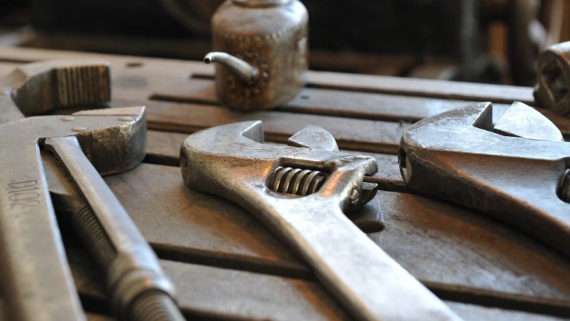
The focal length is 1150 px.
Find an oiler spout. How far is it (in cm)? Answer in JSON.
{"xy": [233, 65], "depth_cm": 59.8}
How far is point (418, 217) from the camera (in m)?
0.496
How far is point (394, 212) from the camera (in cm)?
50.0
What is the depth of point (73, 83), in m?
0.616
